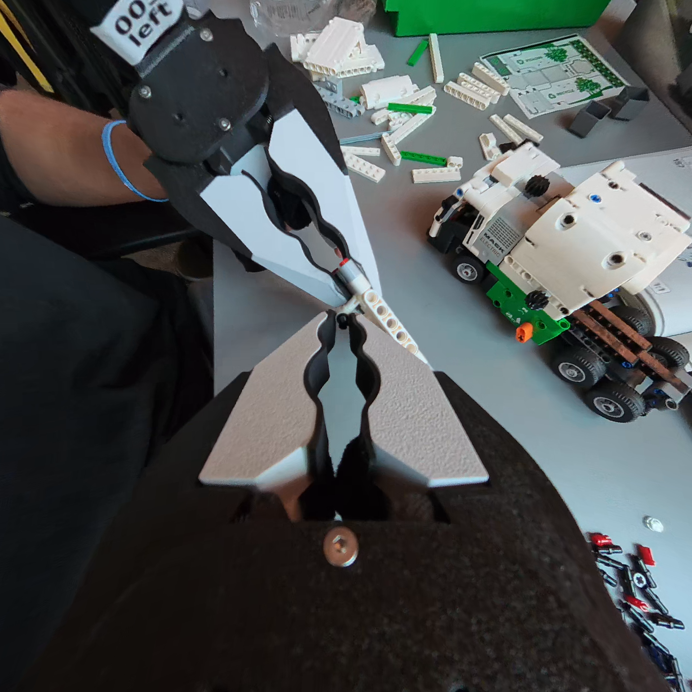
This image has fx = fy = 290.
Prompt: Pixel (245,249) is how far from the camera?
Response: 5.8 in

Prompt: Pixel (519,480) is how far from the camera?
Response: 2.5 in

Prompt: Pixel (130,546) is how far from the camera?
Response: 2.1 in

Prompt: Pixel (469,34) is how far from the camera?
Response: 14.8 in

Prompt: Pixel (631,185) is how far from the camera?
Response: 6.6 in

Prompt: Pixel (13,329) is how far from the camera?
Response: 7.5 in

